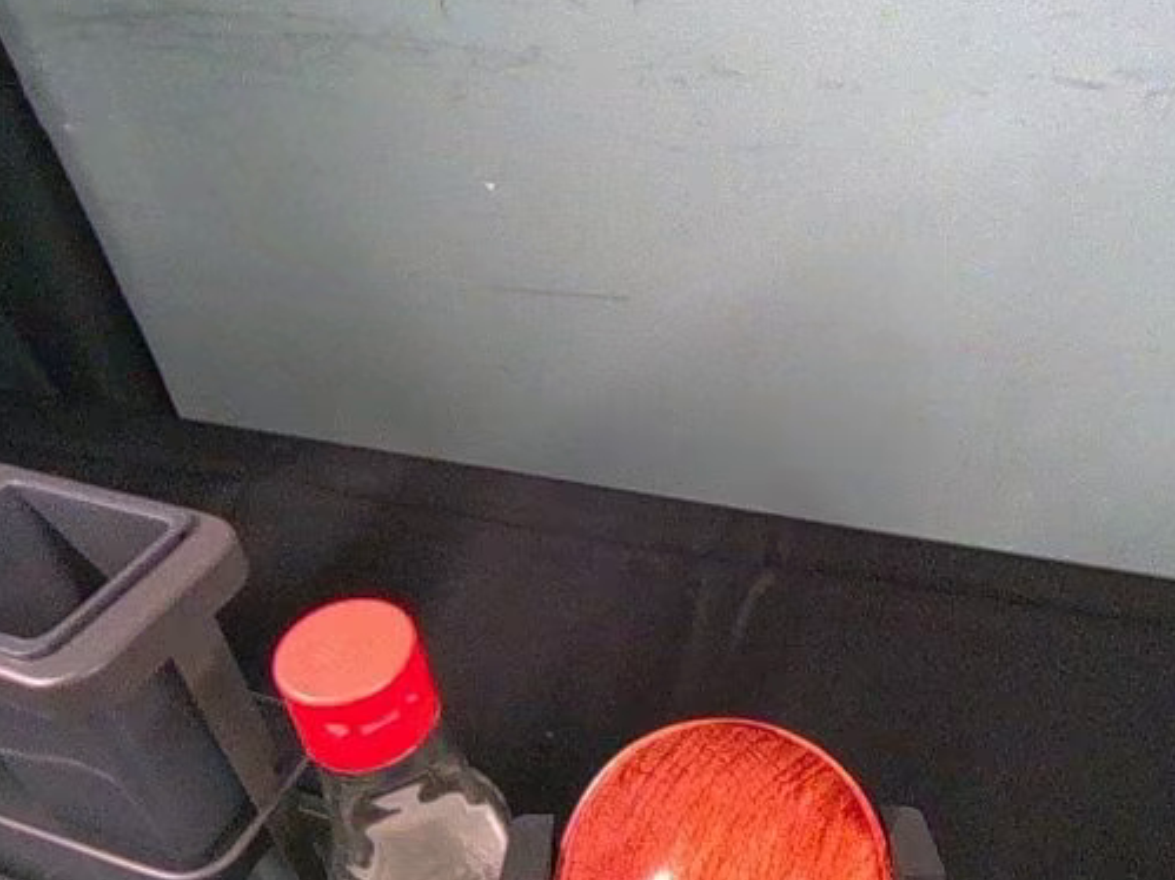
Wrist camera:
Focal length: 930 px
Question: How wide should I open the fingers to get around the red cap (centimetres)?
Answer: 2.7 cm

Question: Need depth of the red cap from the camera. (in centimetres)
Answer: 18.1 cm

